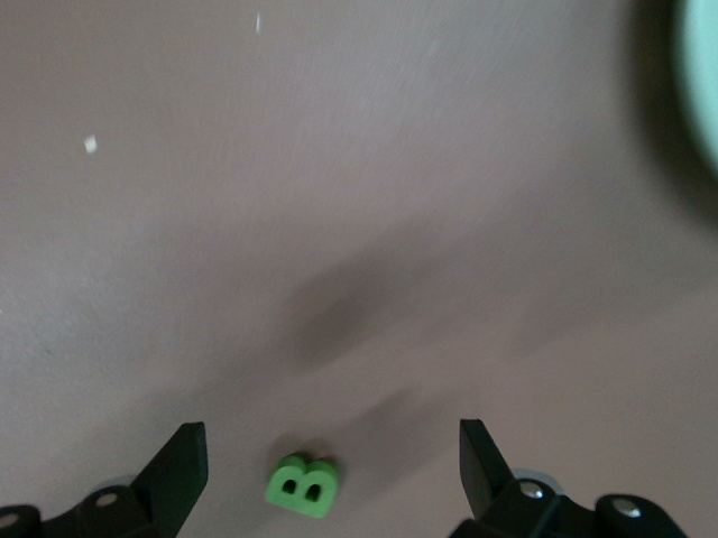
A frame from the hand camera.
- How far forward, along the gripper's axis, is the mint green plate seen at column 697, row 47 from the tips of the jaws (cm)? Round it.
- 1 centimetre forward.
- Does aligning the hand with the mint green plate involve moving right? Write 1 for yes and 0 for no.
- 1
